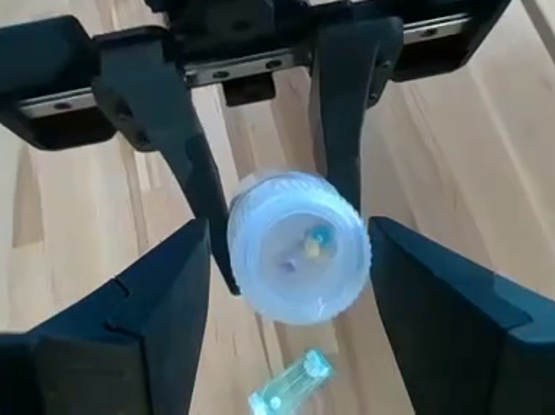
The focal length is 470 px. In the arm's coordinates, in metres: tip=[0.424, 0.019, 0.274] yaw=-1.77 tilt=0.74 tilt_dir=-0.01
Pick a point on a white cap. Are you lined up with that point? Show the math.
White cap: at (299, 250)
Where the gripper would land if lowered vertically: (296, 235)
Error right in the picture ≈ 0.001 m
Error up in the picture ≈ -0.004 m
Picture right, in the arm's axes = (cos(yaw), sin(yaw)) = (cos(-1.77), sin(-1.77)) = (-0.198, -0.980)
Picture up, in the arm's axes = (-sin(yaw), cos(yaw)) = (0.980, -0.198)
Move = error right × picture right + error up × picture up = 0.001 × (-0.198, -0.980) + (-0.004) × (0.980, -0.198) = (-0.004, 0.000) m
Target = tip + move = (0.424, 0.019) + (-0.004, 0.000) = (0.420, 0.019) m
Length of the move = √((-0.004)² + 0.000²) = 0.004 m
Lined up (within 0.02 m)? 0.004 < 0.02, so yes
